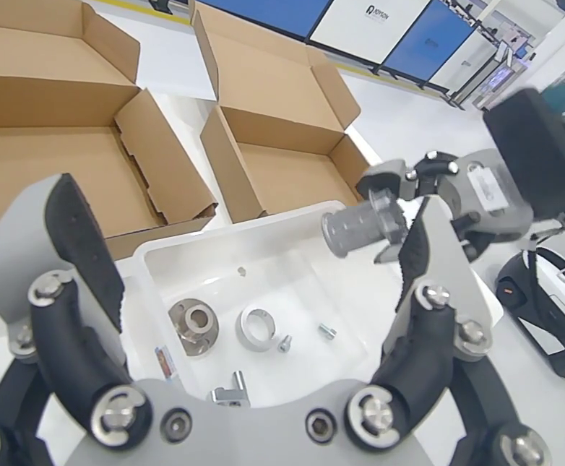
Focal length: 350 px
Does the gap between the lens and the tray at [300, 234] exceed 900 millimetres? nope
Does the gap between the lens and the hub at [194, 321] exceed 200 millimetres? yep
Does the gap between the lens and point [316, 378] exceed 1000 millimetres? nope
